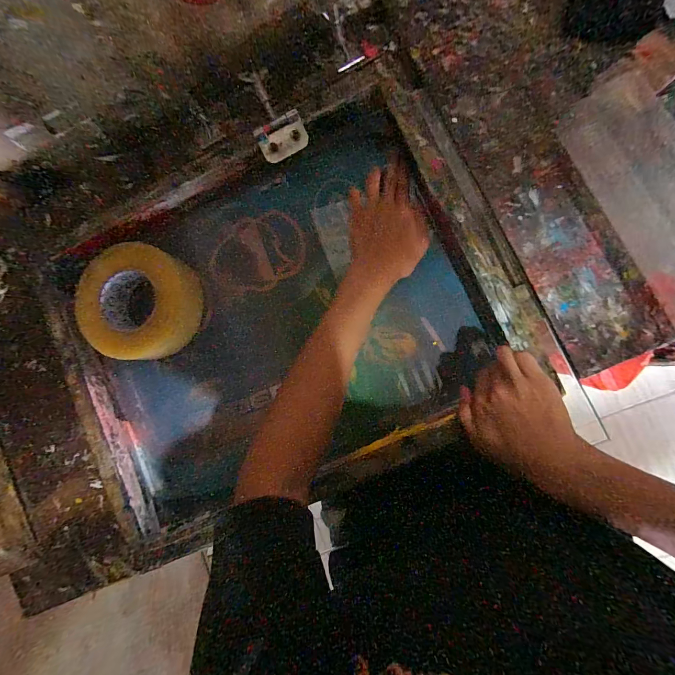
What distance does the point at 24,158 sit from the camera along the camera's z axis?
482 mm

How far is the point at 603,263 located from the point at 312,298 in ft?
1.165

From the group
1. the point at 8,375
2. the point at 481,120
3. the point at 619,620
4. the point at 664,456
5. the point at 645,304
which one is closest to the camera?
the point at 619,620

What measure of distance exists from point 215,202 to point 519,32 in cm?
44.8

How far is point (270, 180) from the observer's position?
456mm

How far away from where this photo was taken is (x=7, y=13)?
350mm

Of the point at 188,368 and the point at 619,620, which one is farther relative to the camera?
the point at 188,368

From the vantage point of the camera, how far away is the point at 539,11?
44.0 centimetres

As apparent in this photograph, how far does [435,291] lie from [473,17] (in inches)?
14.29

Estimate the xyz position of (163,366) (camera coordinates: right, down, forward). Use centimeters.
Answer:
(-24.1, 4.0, 47.9)

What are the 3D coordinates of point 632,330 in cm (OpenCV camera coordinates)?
(34.4, -0.8, 40.2)

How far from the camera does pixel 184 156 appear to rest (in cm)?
45.2

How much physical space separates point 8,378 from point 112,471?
0.932ft

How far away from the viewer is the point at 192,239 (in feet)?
1.525

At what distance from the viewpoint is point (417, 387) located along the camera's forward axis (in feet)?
1.404

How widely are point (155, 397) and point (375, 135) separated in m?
0.451

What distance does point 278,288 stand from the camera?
46.6 centimetres

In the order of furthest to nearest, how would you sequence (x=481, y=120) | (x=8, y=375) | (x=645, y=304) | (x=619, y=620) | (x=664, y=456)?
(x=664, y=456) > (x=8, y=375) > (x=481, y=120) > (x=645, y=304) > (x=619, y=620)

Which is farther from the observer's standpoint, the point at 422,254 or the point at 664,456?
the point at 664,456

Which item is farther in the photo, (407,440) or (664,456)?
(664,456)

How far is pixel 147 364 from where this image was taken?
18.91 inches

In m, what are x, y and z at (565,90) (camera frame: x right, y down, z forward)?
(0.278, -0.302, 0.422)

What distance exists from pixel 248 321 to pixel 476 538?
14.55 inches
